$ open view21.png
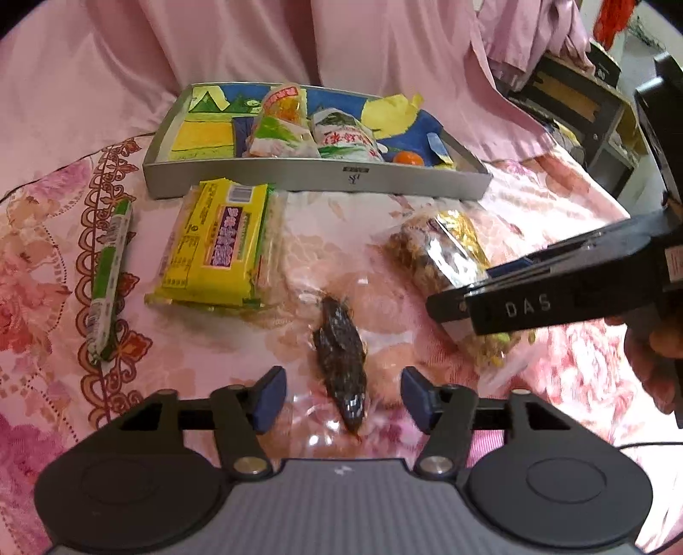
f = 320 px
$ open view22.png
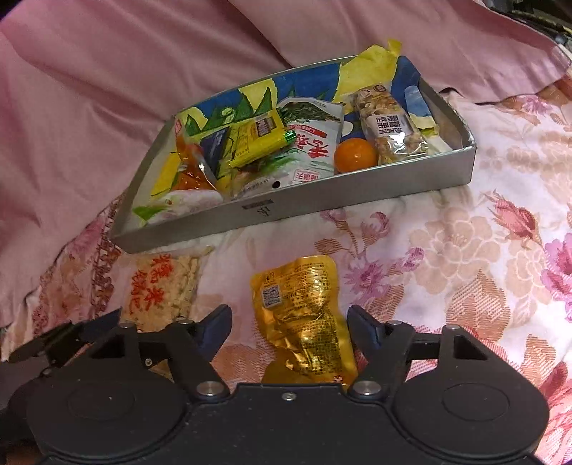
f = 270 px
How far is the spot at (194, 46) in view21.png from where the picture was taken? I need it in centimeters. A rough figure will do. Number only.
30
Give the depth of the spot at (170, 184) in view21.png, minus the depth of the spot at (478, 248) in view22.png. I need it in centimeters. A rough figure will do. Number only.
8
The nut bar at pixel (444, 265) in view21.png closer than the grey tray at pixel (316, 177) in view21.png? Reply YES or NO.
YES
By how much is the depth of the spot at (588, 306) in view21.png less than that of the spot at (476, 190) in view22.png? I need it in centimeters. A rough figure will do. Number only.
8
